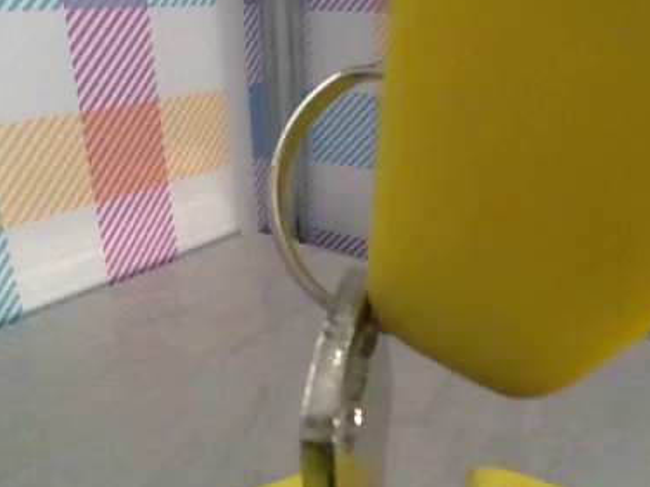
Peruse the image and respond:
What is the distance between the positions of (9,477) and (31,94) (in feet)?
1.075

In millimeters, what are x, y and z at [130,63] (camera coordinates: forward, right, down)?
(672, -184, -173)

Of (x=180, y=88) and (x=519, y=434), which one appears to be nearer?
(x=519, y=434)

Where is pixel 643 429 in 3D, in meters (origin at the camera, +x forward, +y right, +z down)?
(0.434, 0.214, 0.125)

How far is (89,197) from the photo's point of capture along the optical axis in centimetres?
66.5

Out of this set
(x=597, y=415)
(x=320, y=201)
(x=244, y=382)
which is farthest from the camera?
(x=320, y=201)

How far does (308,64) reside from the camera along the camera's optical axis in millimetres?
810

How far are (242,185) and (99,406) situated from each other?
0.385 m

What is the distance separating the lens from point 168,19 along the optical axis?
0.698 metres

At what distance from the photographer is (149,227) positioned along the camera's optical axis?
726 mm

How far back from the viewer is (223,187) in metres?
0.799

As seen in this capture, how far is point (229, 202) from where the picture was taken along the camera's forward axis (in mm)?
809

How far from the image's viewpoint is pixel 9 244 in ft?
2.009

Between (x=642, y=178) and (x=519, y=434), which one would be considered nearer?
(x=642, y=178)

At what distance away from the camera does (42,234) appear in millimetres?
634

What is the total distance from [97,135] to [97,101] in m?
0.032

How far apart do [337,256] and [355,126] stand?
15.9 cm

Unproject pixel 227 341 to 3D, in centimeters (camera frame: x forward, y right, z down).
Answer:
(57.2, -7.9, 8.1)

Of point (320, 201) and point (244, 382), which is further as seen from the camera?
point (320, 201)

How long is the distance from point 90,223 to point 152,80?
0.154m

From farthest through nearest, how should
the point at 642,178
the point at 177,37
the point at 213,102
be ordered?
the point at 213,102, the point at 177,37, the point at 642,178

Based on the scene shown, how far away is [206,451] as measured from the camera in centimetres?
43.6

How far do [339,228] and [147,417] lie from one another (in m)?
0.424
